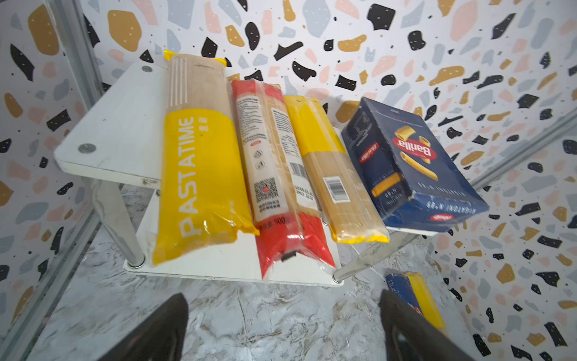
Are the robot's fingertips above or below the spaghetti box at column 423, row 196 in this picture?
Below.
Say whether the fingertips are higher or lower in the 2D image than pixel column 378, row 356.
Higher.
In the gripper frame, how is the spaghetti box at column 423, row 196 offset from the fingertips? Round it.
17 cm right, 3 cm down, 15 cm forward.
